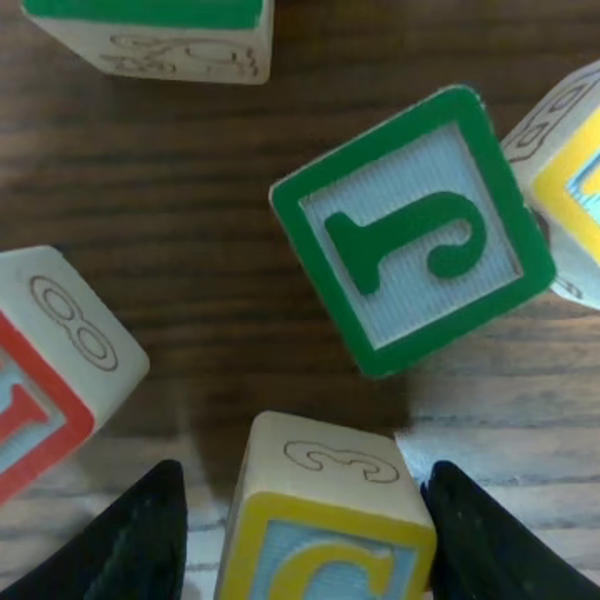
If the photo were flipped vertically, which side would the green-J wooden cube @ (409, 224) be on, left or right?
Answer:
Right
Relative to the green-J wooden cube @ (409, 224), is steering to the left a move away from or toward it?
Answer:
Away from
